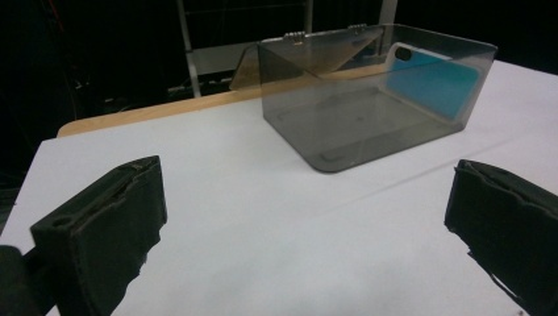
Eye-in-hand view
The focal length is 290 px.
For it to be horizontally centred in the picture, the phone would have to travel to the left.
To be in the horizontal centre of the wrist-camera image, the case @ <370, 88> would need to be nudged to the left.
